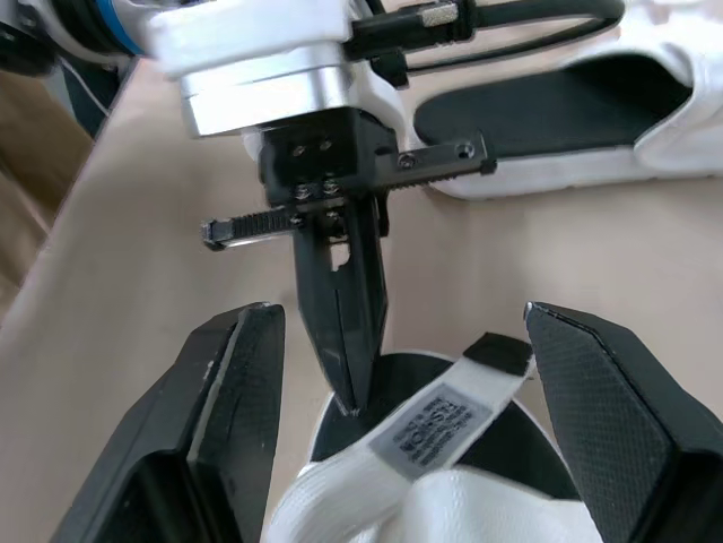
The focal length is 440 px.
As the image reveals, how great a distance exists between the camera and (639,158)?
224 mm

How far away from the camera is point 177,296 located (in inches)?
8.72

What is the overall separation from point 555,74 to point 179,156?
0.807ft

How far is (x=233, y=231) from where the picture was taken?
17.6 centimetres

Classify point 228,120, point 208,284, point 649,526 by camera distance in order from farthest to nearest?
point 208,284, point 228,120, point 649,526

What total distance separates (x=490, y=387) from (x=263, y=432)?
8.3 cm

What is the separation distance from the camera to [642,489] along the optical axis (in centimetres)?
6.2

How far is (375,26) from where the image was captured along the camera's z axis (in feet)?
0.361

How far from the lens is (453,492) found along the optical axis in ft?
0.350

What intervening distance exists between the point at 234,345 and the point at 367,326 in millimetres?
78

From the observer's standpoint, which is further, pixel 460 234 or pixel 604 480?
pixel 460 234

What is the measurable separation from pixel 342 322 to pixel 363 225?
3.4 cm

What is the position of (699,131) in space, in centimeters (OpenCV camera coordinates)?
(16.1, -6.8, 20.9)

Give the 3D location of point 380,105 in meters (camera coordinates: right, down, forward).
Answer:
(0.005, -0.056, 0.148)

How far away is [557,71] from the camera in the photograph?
273 millimetres

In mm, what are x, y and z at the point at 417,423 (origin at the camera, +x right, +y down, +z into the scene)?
(16, 44, 130)

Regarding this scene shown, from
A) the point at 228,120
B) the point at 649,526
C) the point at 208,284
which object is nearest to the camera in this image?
the point at 649,526

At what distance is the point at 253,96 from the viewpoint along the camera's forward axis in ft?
0.350

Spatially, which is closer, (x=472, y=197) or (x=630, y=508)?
(x=630, y=508)

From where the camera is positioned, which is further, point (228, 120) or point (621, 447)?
point (228, 120)

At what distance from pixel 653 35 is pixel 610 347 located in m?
0.225

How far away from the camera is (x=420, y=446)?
124mm

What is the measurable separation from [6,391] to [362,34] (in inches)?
8.54
